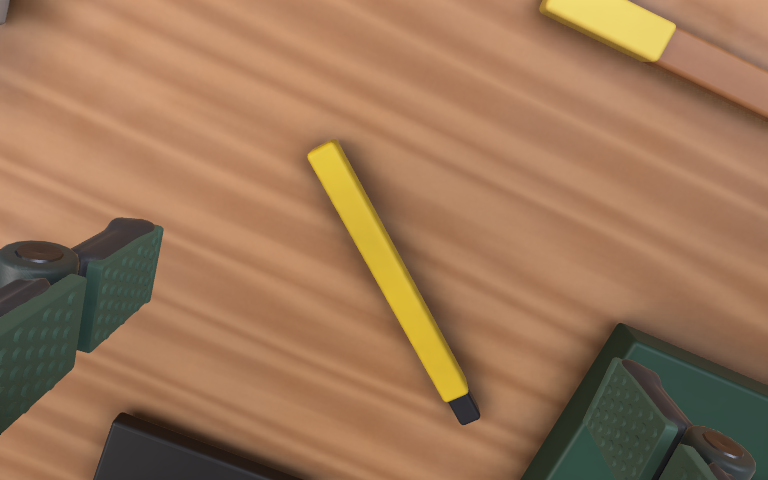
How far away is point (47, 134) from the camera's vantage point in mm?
222

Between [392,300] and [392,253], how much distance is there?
20mm

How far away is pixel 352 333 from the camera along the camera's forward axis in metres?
0.244

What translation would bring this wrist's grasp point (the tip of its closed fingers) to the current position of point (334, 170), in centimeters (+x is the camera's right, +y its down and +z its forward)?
(-1.8, -5.3, 4.1)

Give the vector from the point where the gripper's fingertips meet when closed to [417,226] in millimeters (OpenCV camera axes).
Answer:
(14, -32, 59)

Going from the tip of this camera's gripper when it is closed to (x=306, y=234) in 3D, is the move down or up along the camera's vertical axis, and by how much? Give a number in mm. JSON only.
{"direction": "up", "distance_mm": 29}

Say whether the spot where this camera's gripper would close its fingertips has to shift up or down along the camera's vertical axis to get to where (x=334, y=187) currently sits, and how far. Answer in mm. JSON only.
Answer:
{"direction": "up", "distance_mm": 46}

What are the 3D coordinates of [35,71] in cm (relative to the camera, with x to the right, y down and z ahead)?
(-13.3, -6.4, 21.4)

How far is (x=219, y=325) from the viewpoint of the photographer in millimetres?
244

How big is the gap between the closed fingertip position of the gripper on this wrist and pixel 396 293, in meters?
0.055

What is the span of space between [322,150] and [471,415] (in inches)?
5.10

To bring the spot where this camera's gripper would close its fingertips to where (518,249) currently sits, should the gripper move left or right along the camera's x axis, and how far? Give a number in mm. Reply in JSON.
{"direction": "right", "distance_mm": 55}

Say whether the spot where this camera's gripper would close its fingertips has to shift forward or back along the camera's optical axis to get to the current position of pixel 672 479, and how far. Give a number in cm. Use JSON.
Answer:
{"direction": "back", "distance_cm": 3.8}

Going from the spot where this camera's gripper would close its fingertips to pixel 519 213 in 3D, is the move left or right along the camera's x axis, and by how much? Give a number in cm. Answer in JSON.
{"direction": "right", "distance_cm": 5.5}

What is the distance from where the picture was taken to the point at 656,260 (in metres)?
0.231

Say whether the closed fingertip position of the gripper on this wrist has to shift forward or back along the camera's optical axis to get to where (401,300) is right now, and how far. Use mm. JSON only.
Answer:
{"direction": "forward", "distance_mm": 56}

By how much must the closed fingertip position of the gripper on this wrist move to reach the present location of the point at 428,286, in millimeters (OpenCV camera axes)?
(19, -7, 66)

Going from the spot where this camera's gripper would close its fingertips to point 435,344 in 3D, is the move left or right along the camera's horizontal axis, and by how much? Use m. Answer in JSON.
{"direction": "right", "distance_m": 0.021}

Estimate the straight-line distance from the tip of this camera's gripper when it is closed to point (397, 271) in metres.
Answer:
0.054
